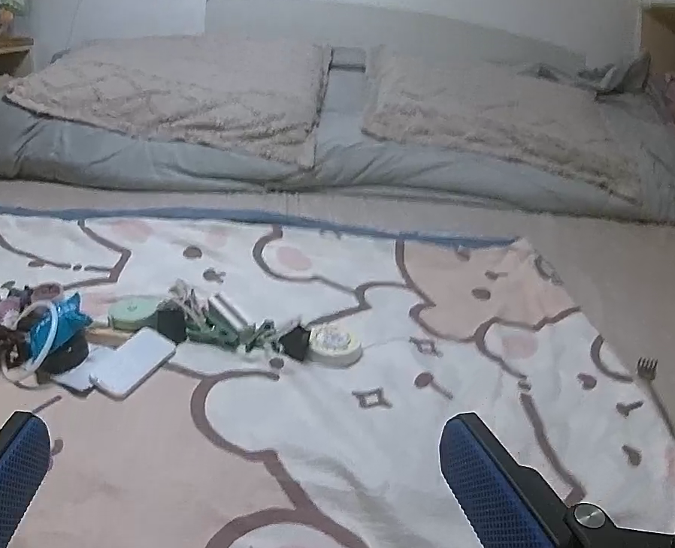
measured depth of the blanket at (319, 519) (inches): 10.1
distance the blanket at (319, 519) to the surface at (192, 474) (inches): 3.5
range to the surface at (316, 261) (inches): 22.5
the surface at (105, 225) to the surface at (489, 455) straight line (inches): 24.0
